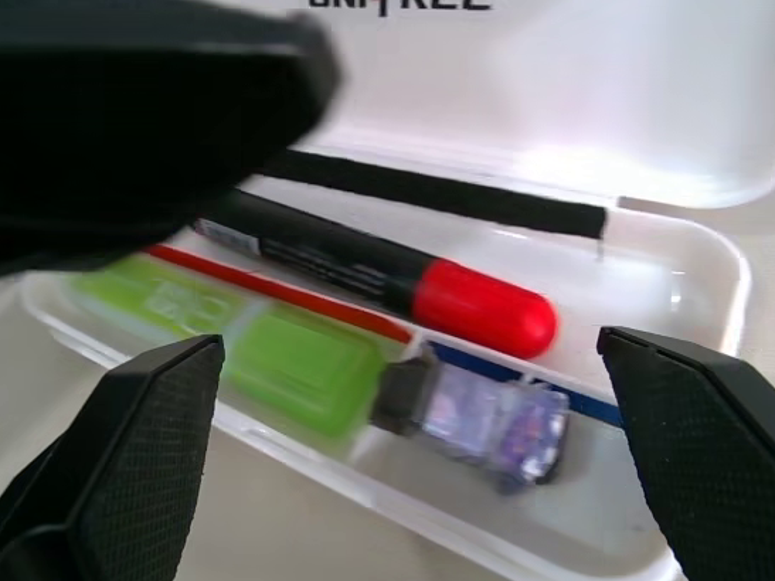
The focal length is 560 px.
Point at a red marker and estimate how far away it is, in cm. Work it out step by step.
Position in the image: (435, 292)
Edge pixels: (368, 300), (390, 242)
Apparent span = √((390 − 368)² + (300 − 242)²) = 62 px
Physical span ≈ 1.7 cm
Depth = focal length × physical span ÷ apparent span = 560 × 1.7 ÷ 62 = 15.4 cm
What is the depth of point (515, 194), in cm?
15.1
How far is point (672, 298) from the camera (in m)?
0.138
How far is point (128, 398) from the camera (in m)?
0.069
